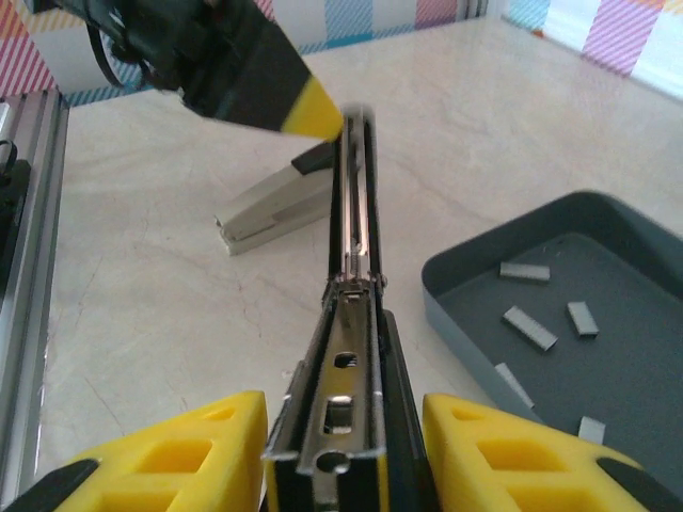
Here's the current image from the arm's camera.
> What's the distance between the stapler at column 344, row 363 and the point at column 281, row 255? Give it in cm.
27.5
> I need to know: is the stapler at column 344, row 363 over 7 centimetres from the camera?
yes
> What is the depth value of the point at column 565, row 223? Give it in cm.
35.0
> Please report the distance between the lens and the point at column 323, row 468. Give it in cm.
6.2
